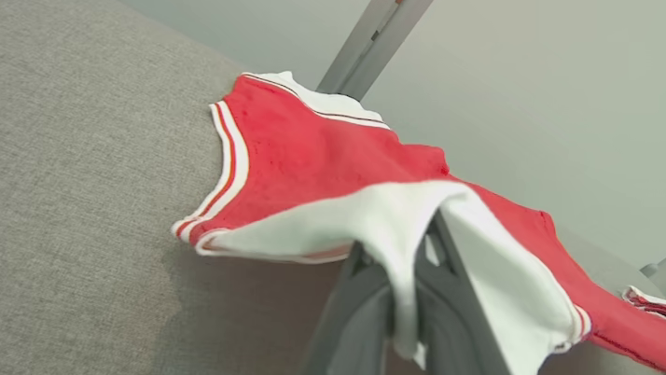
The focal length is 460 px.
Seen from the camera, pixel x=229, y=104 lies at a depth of 0.364 meters.
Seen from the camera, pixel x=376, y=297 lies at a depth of 0.076 meters.
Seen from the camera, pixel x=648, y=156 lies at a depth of 0.882 meters.
